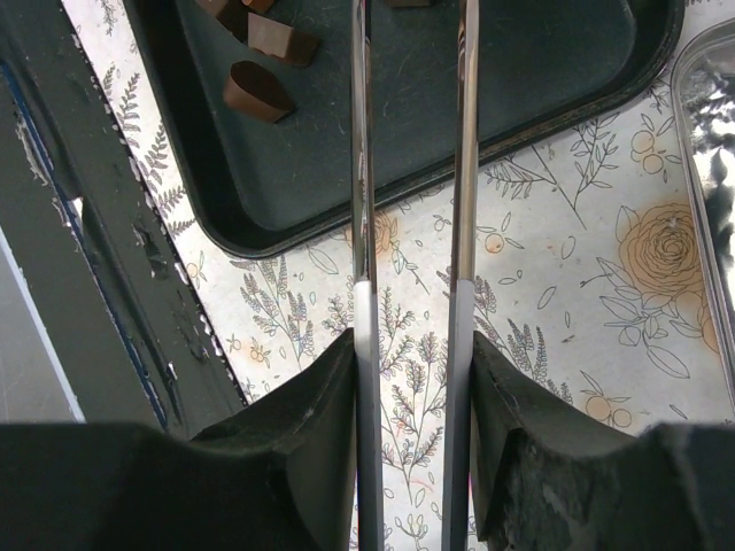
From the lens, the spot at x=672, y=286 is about 7.9 inches away.
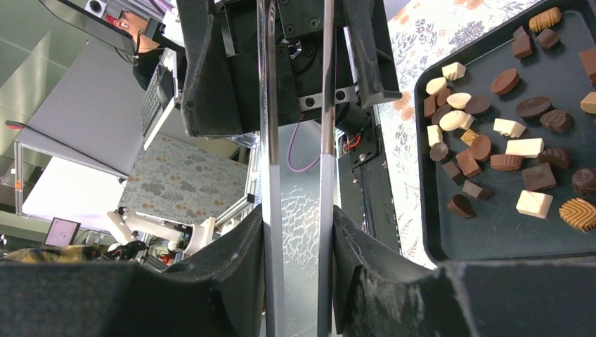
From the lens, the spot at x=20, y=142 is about 74.6 inches away.
